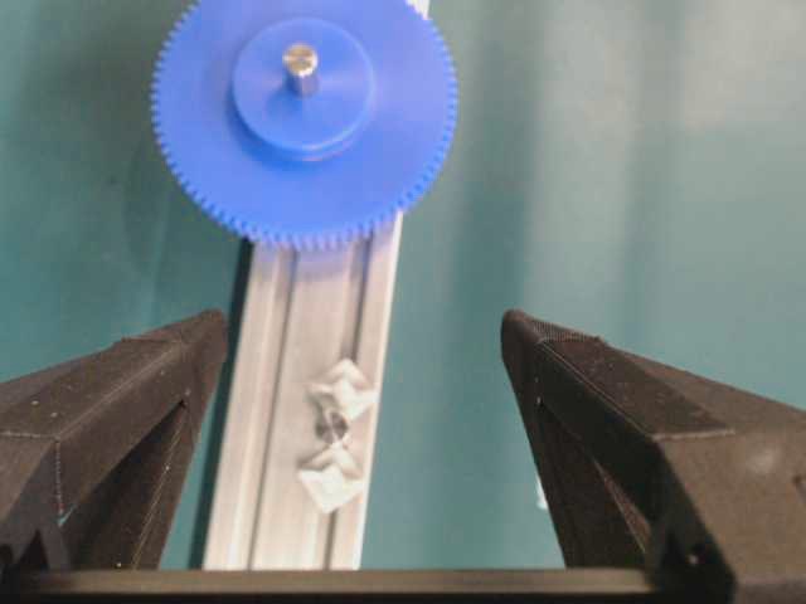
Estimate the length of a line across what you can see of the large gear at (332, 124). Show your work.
Actual size ≈ 12.4 cm
Endpoints: (155, 124), (455, 124)
Size in the image = 455 - 155 = 300 px
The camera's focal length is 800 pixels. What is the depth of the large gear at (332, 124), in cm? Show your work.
Depth = focal length * actual size / size in the image = 800 * 12.4 / 300 = 33.1 cm
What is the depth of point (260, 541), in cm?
31.8
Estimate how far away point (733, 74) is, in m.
0.399
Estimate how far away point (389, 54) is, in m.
0.337
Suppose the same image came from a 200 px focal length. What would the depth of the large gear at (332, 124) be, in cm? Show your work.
Depth = focal length * actual size / size in the image = 200 * 12.4 / 300 = 8.3 cm
